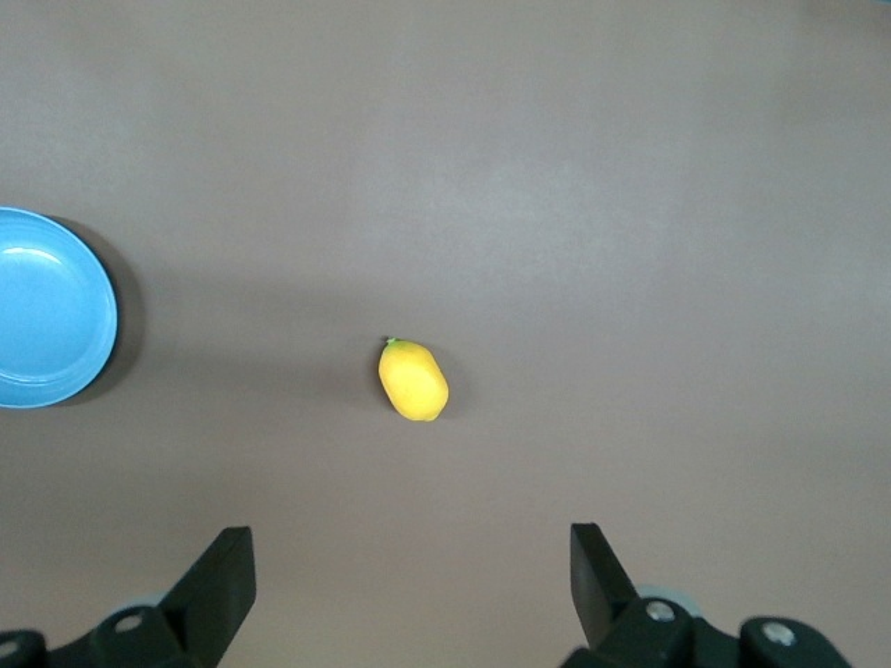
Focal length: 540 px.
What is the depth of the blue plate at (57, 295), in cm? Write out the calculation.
True size: about 17.6 cm
Opposite edges: (58, 224), (58, 401)
Apparent size = 401 - 224 = 177 px
Depth = focal length * true size / apparent size = 540 * 17.6 / 177 = 53.7 cm
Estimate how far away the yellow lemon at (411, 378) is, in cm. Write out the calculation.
True size: about 9.1 cm
Opposite edges: (391, 338), (432, 419)
Apparent size = sqrt((432 - 391)^2 + (419 - 338)^2) = 91 px
Depth = focal length * true size / apparent size = 540 * 9.1 / 91 = 54.0 cm
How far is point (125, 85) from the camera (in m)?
0.518
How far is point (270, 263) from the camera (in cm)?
55.4
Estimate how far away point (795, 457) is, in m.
0.626
